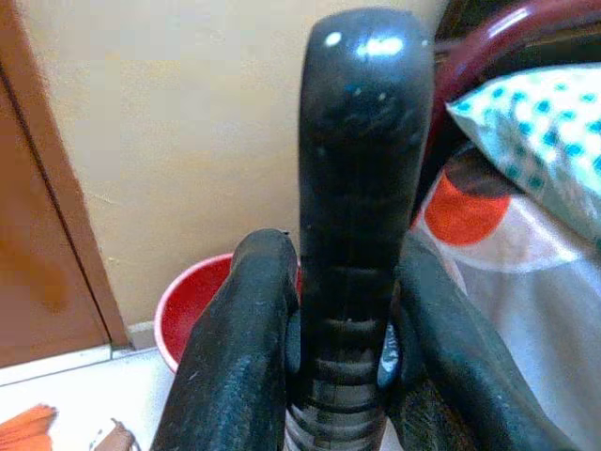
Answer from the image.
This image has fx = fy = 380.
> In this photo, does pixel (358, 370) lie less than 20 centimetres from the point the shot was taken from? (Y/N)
Y.
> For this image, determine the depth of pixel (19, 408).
I'd estimate 73.8 centimetres.
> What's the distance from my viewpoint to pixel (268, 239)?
Roughly 8.5 centimetres.
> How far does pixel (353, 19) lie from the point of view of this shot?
It's roughly 5.8 centimetres from the lens.
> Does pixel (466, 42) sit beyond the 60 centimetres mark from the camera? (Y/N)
N.
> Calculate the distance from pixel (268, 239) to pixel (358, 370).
~3.3 centimetres
